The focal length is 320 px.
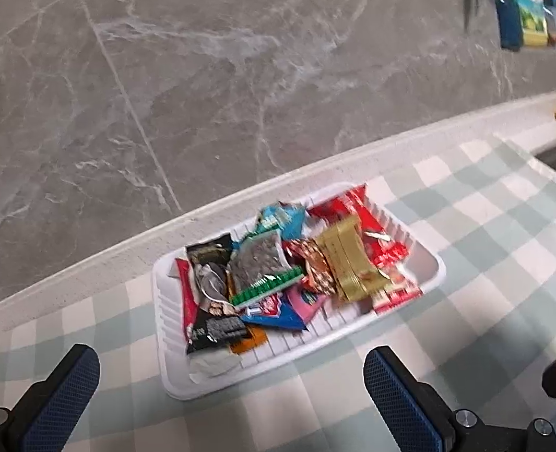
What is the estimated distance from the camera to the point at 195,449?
0.694 ft

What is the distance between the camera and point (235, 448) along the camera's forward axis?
21.0 cm

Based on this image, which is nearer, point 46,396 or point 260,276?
point 46,396

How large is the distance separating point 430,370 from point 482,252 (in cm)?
15.8

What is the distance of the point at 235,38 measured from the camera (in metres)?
0.303

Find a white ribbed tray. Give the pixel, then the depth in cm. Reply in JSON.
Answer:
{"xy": [432, 264], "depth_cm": 28.6}

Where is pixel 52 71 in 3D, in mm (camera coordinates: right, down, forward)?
(-222, -169, 246)

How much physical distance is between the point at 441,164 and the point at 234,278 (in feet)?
1.170

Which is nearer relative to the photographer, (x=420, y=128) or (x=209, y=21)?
(x=209, y=21)

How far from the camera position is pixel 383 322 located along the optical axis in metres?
0.278

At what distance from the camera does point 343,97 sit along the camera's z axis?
1.249ft

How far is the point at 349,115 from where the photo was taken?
0.397 metres

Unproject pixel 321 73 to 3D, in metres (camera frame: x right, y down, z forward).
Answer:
(0.057, -0.183, 0.356)

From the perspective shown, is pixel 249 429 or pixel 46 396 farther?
pixel 249 429

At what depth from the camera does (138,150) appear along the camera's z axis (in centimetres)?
32.9

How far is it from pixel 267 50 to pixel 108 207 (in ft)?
0.853

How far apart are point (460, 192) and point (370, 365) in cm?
38.0

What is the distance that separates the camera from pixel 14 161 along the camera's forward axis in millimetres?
271
